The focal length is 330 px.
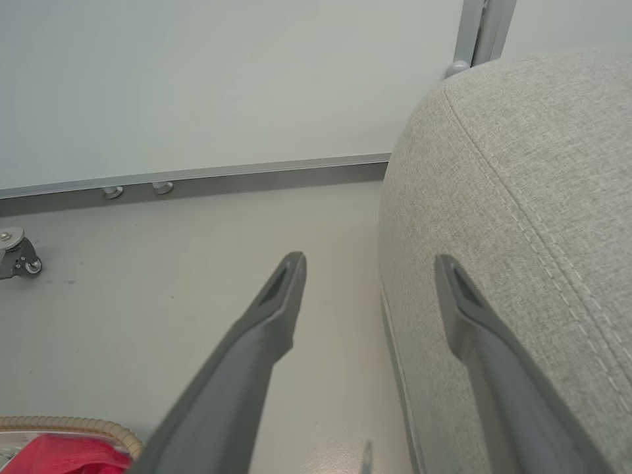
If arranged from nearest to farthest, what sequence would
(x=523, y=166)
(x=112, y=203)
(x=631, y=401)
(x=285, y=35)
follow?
1. (x=631, y=401)
2. (x=523, y=166)
3. (x=285, y=35)
4. (x=112, y=203)

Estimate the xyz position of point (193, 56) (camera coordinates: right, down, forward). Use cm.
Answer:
(-17.1, -25.3, 46.8)

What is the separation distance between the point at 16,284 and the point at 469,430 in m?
0.73

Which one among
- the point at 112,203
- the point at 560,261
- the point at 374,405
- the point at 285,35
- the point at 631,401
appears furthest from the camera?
the point at 112,203

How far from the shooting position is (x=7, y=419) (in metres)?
0.29

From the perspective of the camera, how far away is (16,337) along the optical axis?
516 mm

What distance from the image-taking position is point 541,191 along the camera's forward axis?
13.9cm

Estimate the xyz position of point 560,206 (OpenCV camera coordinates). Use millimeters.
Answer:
(109, -14, 130)

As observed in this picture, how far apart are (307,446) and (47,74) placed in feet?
1.99

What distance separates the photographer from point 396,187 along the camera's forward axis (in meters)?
0.26

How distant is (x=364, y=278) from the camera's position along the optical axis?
0.50m

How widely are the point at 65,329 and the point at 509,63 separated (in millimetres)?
649

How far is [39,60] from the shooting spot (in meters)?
0.47

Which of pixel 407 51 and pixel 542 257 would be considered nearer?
pixel 542 257

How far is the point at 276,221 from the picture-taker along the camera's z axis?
2.003 feet

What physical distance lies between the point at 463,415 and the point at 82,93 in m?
0.62

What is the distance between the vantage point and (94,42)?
0.45m

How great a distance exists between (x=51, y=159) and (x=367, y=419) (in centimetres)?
65.1

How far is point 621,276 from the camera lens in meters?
0.10

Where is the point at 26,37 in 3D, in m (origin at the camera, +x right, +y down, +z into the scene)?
(-0.381, -0.263, 0.445)

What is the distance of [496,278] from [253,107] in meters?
0.48

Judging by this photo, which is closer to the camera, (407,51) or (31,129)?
(407,51)

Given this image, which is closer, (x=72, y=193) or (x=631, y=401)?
(x=631, y=401)
